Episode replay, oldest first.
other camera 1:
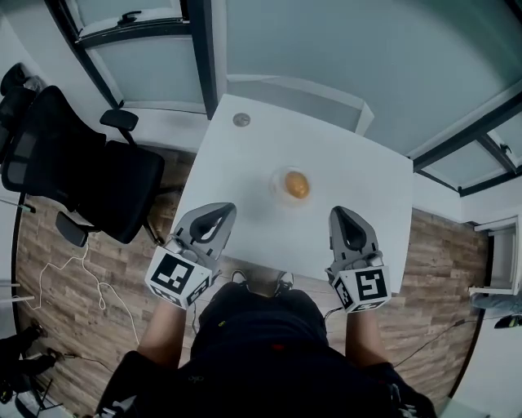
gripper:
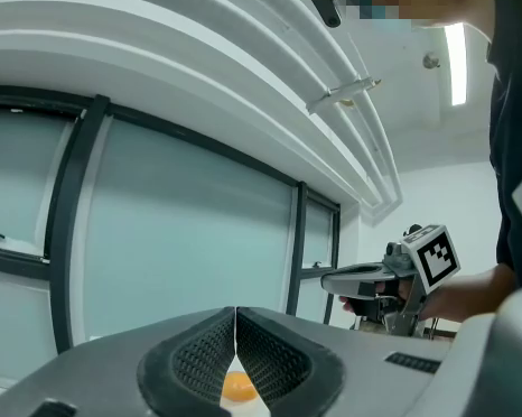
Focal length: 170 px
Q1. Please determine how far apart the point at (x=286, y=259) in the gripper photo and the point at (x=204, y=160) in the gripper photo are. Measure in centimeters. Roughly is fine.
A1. approx 112 cm

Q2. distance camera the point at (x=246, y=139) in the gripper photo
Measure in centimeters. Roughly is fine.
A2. Close to 107 cm.

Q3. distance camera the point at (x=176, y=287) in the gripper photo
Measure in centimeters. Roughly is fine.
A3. Depth: 85 cm.

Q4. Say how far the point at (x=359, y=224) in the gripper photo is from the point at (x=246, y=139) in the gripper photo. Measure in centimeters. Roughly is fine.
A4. My estimate is 184 cm.

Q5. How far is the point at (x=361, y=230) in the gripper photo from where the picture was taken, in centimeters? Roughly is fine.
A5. 212 cm or so.

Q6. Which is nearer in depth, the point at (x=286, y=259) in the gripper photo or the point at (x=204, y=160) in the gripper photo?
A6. The point at (x=204, y=160) in the gripper photo, by the look of it.

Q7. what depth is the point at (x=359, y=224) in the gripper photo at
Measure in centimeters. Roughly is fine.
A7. Depth: 210 cm.

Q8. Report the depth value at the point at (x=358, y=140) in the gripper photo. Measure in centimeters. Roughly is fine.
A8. The point at (x=358, y=140) in the gripper photo sits about 129 cm away.

